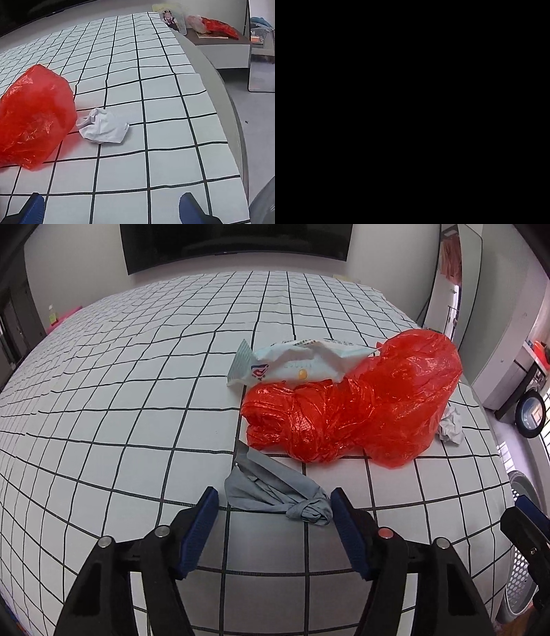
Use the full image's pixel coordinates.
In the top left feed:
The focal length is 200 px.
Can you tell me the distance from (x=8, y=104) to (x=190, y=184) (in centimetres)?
17.0

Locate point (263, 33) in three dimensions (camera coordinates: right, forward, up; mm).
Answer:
(895, 1156, 588)

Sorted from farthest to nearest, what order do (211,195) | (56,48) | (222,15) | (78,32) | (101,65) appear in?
(222,15)
(78,32)
(56,48)
(101,65)
(211,195)

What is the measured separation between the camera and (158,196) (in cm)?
14.8

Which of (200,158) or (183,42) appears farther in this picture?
(183,42)

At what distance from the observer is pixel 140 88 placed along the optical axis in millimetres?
261

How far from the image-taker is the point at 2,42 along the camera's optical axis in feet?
4.365

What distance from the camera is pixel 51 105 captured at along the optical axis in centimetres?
17.4

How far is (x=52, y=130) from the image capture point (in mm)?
181

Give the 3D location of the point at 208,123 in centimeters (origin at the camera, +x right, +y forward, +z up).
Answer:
(7.3, 19.8, -0.9)

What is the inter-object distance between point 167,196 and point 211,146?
0.063 meters

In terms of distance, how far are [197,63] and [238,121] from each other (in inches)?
4.97

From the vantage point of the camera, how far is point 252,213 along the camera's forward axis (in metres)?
0.145

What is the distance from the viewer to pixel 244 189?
14.1cm

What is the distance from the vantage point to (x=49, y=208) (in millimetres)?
151

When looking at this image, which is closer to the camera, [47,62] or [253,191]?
[47,62]

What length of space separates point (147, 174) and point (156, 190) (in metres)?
0.018
